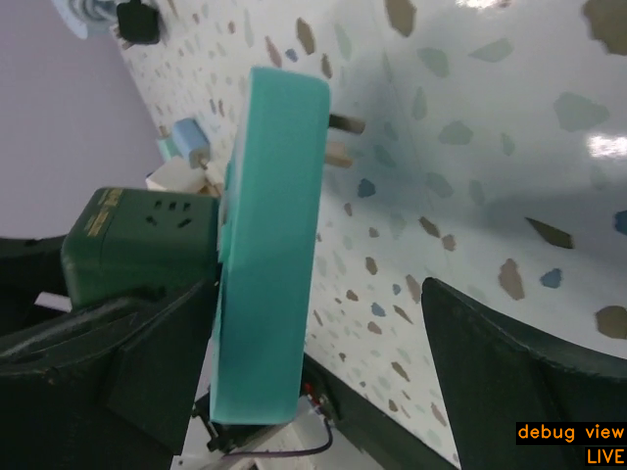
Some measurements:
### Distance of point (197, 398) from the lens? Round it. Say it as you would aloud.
fifty-six centimetres

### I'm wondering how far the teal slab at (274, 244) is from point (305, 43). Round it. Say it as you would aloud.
thirteen centimetres

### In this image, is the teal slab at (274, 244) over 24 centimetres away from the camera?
nope

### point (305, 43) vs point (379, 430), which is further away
point (379, 430)

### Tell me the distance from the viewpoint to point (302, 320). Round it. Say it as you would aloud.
fourteen centimetres

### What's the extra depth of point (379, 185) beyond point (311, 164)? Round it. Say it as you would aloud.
eight centimetres

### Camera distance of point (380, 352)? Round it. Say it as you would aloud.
thirty-two centimetres

